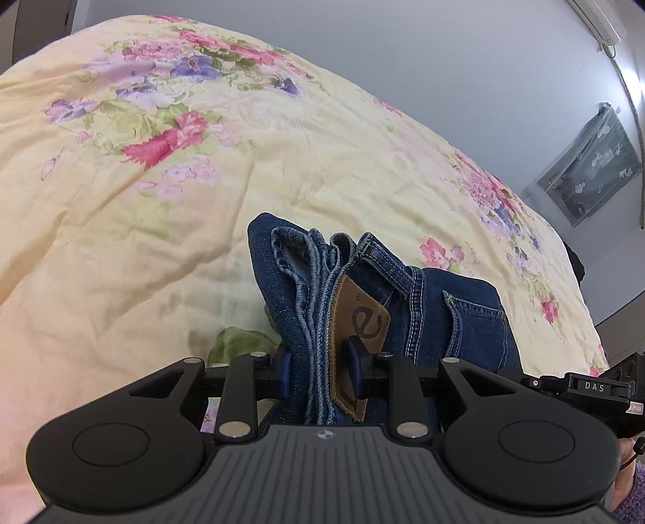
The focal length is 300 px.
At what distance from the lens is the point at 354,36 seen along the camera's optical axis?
4.599 ft

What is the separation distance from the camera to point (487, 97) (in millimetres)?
1552

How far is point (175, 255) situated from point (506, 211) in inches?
32.70

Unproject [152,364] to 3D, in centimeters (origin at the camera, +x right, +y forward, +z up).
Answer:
(-10.5, 15.8, -6.3)

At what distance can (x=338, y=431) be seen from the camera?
0.059 metres

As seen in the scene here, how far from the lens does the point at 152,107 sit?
301 millimetres

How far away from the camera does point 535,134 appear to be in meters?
1.668

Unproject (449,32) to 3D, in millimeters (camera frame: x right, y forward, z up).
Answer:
(746, 1286, 1365)

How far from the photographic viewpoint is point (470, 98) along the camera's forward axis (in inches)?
62.28

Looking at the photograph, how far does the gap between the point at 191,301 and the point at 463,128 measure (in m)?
2.094

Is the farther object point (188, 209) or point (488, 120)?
point (488, 120)

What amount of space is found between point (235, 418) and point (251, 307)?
174 mm

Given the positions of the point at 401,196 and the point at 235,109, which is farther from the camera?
the point at 401,196

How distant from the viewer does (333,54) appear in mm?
1501

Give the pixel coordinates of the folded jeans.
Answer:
(375, 306)

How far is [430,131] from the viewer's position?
80.6 cm

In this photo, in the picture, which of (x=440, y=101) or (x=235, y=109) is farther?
(x=440, y=101)

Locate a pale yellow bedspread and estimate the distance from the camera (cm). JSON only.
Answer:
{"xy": [160, 193], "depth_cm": 23.7}

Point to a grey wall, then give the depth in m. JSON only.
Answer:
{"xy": [444, 60], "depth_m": 1.428}

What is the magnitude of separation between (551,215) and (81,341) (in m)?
3.063
